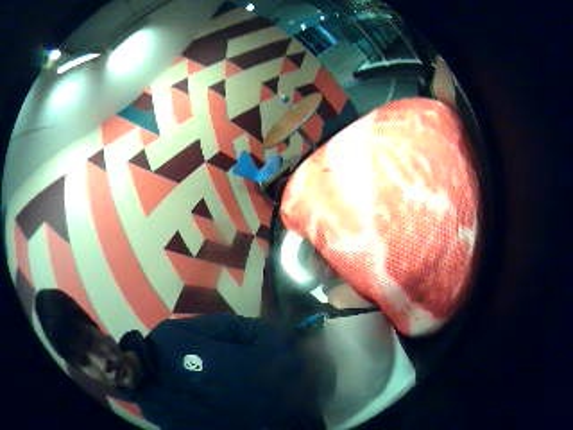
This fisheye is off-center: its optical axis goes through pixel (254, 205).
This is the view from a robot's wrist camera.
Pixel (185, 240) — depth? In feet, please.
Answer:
It's 4.0 feet away.
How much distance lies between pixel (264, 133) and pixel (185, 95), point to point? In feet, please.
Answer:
Just about 4.6 feet.
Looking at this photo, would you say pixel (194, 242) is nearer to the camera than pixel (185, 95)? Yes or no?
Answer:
yes
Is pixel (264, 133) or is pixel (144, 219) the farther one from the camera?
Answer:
The more distant is pixel (264, 133).
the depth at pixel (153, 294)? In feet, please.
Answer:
Estimated at 2.4 feet.
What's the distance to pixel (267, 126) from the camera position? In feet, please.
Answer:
Roughly 7.1 feet.
